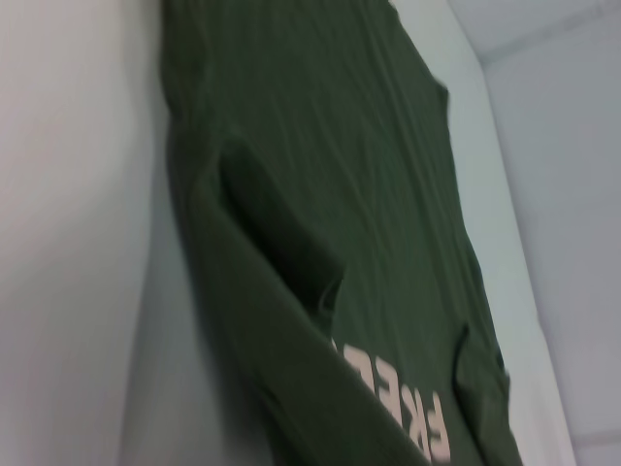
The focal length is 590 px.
The point at (155,113) sits 0.263 m from the camera.
The distance from the camera to the shirt near (320,146) is 0.402 m.
From the viewpoint of this photo, the point at (93,70) is 0.238 m away.
The range from the camera to the point at (290,68) is 0.399 m.
The estimated depth of the point at (145,319) from the camera is 0.220 m.
The distance from the camera to the point at (481,236) is 0.752 m.
The segment joining the point at (181,38) and the shirt near (320,146) has a length of 0.144 m.
Relative to the camera, the point at (150,172) sits at a depth of 0.248 m.
